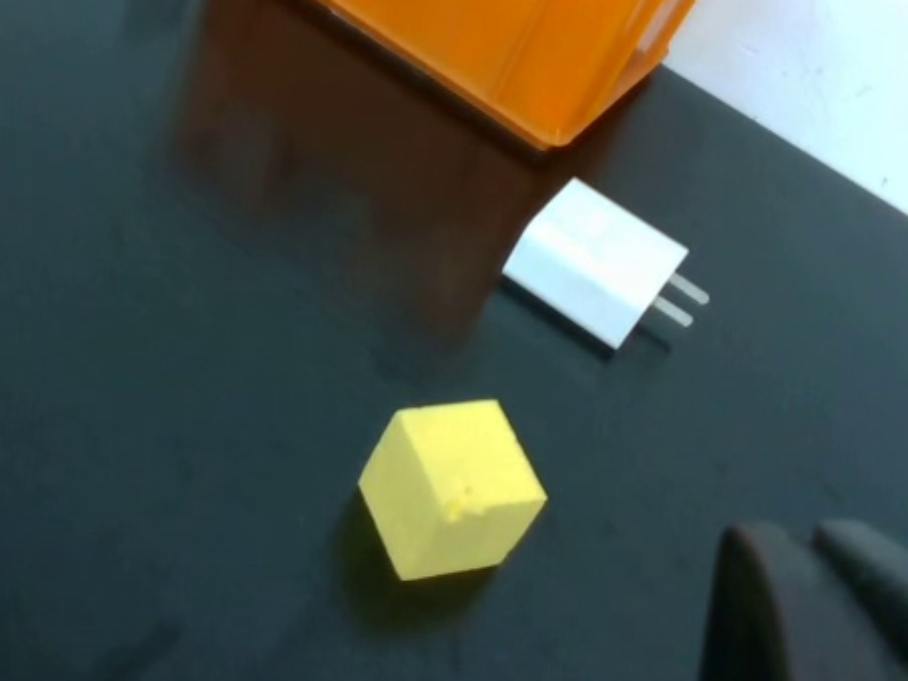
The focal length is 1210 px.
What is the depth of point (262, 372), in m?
0.389
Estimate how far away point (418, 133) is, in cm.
51.0
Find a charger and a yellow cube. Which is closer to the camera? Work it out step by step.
Charger: at (593, 264), depth ≈ 43.6 cm
Yellow cube: at (452, 491), depth ≈ 33.2 cm
Comparison: 33.2 < 43.6
Answer: yellow cube
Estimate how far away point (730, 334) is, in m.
0.475
